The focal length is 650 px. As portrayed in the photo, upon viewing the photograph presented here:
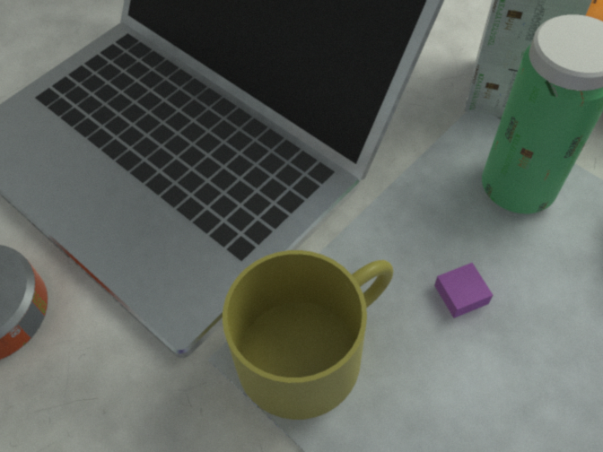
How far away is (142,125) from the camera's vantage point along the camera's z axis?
22.32 inches

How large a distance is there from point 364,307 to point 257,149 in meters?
0.205

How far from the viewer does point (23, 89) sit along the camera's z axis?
59.6 centimetres

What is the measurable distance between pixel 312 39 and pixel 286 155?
0.096 metres

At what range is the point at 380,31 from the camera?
48.3 cm

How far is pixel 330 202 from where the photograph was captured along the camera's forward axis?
1.702 feet

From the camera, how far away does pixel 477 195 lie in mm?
530

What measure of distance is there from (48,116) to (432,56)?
14.21 inches

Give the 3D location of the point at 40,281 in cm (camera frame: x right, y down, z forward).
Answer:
(-19.5, 4.1, 48.3)

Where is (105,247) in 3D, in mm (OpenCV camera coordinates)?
(-152, 17, 501)

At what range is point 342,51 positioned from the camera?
50.6cm

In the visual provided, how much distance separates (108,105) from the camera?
0.582m

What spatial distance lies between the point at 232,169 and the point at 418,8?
0.193 meters

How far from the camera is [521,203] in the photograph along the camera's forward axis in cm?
50.1

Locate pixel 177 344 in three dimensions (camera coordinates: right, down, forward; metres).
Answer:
(-0.088, 0.084, 0.457)

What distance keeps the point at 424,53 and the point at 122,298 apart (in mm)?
365

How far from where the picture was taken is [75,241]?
505mm
